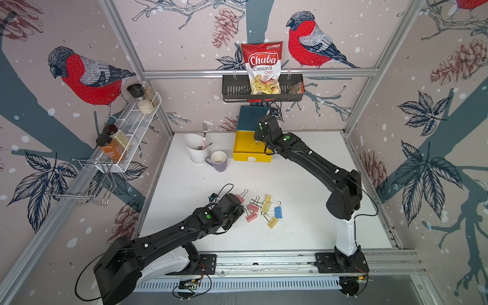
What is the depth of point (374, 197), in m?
0.979
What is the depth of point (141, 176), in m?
0.959
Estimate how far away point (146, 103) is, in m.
0.850
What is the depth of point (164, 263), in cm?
54.6
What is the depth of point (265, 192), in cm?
94.8
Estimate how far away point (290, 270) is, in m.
0.735
